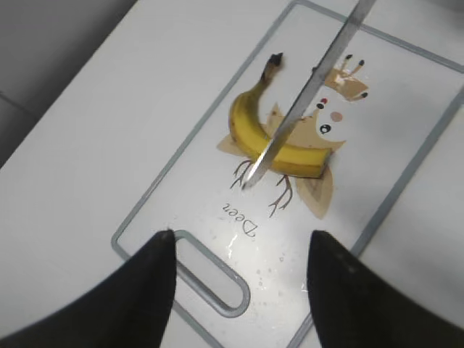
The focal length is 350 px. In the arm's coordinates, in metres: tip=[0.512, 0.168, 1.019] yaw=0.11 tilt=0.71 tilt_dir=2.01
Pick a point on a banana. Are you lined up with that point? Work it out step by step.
Banana: at (295, 161)
Spot straight below the gripper: (306, 271)
Gap right in the image ≈ -0.002 m
Gap up in the image ≈ 0.102 m
Image right, in the arm's axes = (cos(yaw), sin(yaw)) = (cos(0.11), sin(0.11)) = (0.994, 0.110)
Image up, in the arm's axes = (-sin(yaw), cos(yaw)) = (-0.110, 0.994)
Move = gap right * image right + gap up * image up = -0.002 * (0.994, 0.110) + 0.102 * (-0.110, 0.994) = (-0.013, 0.101) m
Goal = tip + move = (0.512, 0.168) + (-0.013, 0.101) = (0.499, 0.269) m
Distance to move = sqrt((-0.013)^2 + 0.101^2) = 0.102 m
Lined up (within 0.02 m)? 0.102 >= 0.02, so no
